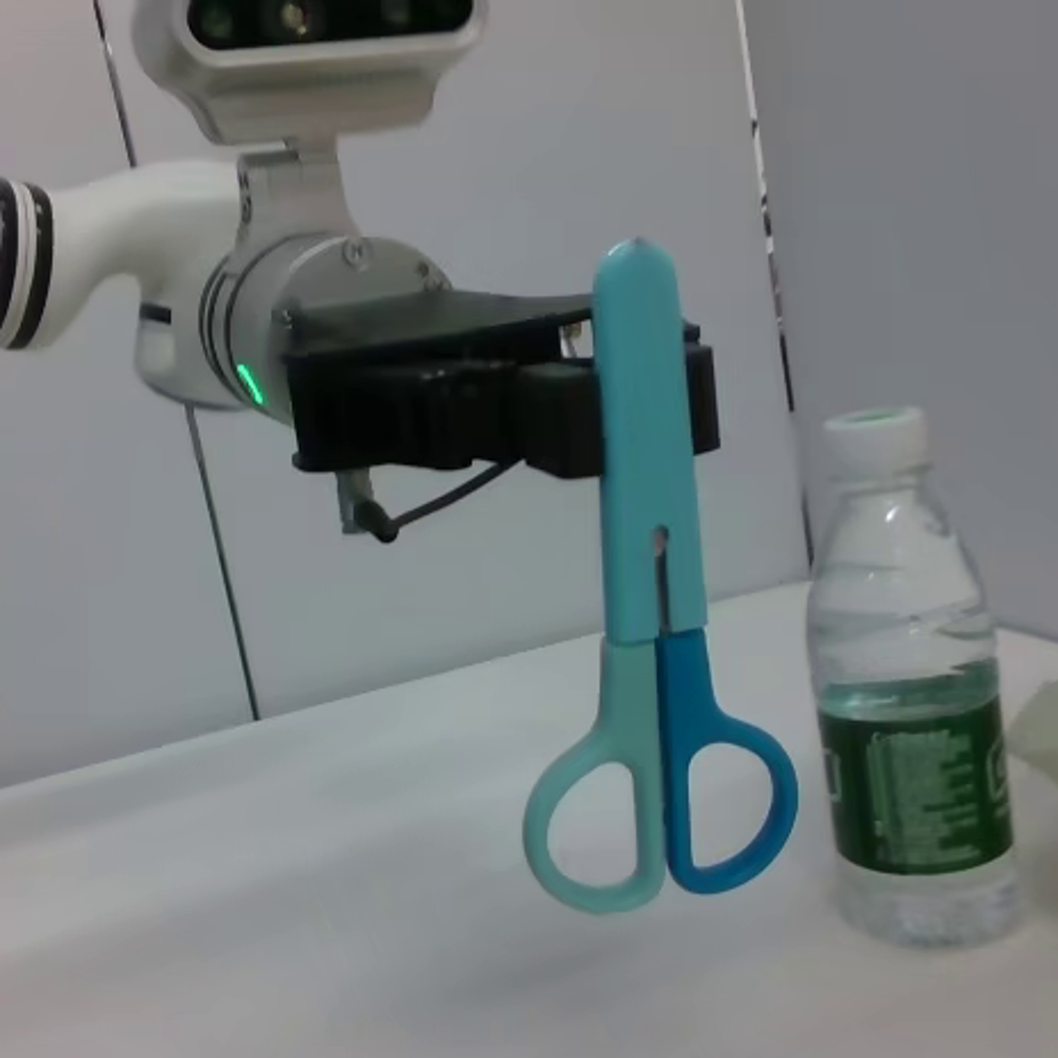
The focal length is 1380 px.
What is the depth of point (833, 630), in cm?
45.6
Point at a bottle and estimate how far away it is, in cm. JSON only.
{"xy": [901, 632], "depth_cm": 44.4}
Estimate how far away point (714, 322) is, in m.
0.93
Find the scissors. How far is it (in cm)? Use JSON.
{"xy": [653, 536], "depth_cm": 32.2}
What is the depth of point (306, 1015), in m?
0.49
